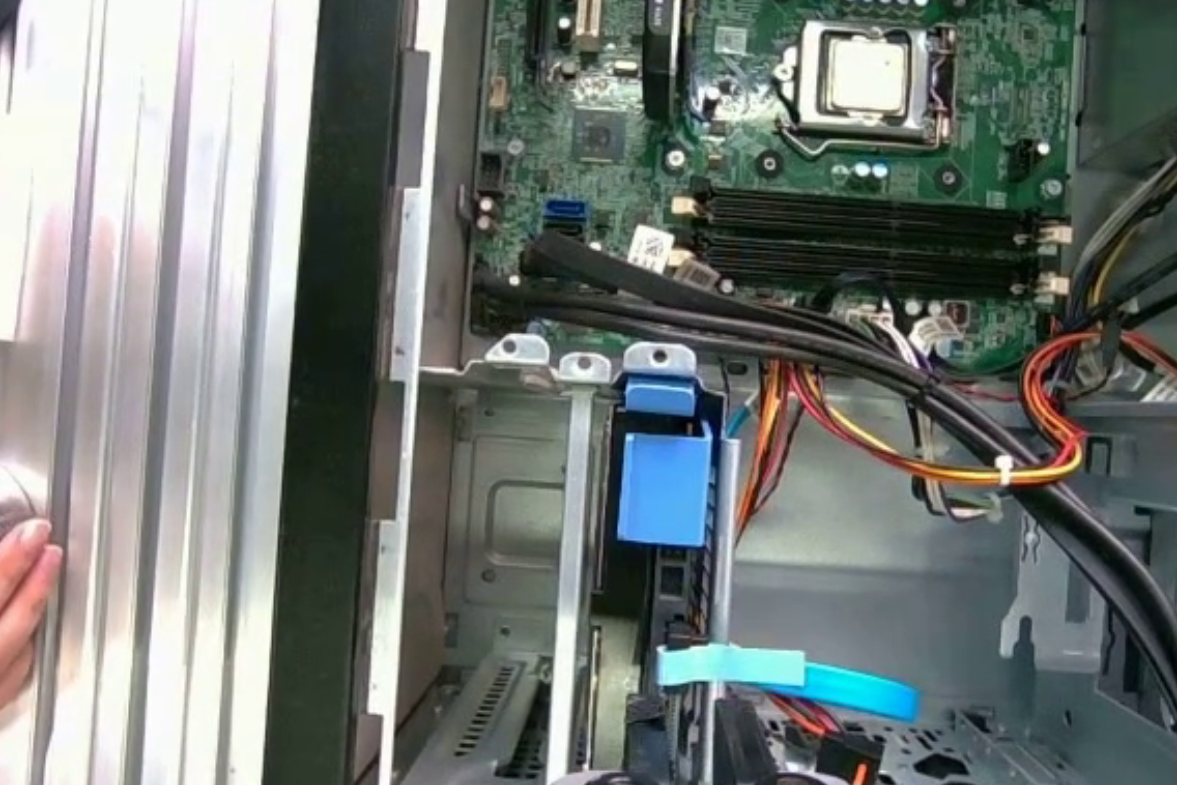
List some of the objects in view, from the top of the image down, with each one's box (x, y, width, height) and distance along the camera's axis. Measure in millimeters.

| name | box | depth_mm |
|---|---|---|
| blue plastic latch | [624, 375, 72, 41] | 191 |
| blue plastic latch | [618, 425, 95, 122] | 196 |
| blue strap | [657, 644, 263, 77] | 187 |

